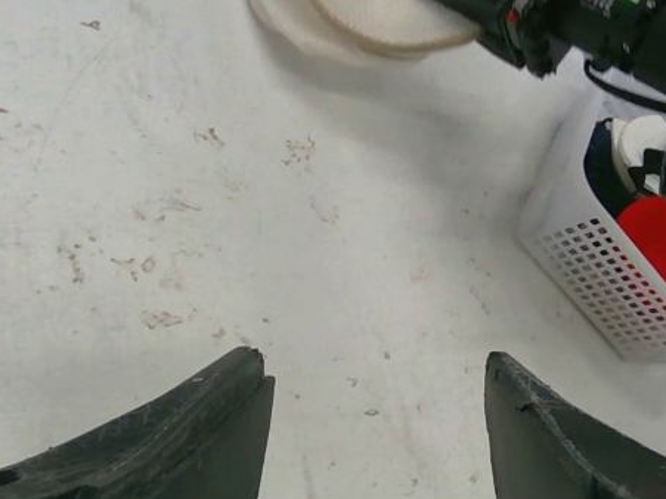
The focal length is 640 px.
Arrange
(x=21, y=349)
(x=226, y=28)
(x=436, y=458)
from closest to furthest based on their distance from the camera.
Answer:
1. (x=21, y=349)
2. (x=436, y=458)
3. (x=226, y=28)

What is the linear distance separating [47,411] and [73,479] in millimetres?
261

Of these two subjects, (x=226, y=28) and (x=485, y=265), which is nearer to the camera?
(x=226, y=28)

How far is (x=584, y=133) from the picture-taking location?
0.523 m

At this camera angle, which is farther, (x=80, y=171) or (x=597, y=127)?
(x=597, y=127)

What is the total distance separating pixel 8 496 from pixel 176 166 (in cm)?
35.6

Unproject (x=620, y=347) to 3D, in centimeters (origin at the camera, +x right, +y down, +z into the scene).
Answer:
(28.4, 9.6, 59.9)

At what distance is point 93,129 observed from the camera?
0.387m

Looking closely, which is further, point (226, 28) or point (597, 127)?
point (597, 127)

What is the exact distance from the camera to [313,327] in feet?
1.367

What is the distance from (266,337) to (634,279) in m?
0.318

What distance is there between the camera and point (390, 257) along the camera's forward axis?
0.482 meters

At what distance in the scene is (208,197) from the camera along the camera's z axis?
41.2cm

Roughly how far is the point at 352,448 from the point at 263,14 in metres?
0.327

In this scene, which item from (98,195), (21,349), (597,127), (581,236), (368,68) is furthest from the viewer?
(597,127)

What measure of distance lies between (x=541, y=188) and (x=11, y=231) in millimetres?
418

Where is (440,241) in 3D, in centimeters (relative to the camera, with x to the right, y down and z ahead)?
(9.0, -0.6, 52.3)

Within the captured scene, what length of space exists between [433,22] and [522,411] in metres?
0.398

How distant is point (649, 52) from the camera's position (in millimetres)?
357

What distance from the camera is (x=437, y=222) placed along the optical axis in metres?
0.531

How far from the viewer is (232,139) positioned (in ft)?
1.454

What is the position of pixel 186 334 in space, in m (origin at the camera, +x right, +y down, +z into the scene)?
(-0.081, 0.048, 0.365)

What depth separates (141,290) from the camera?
0.361 m
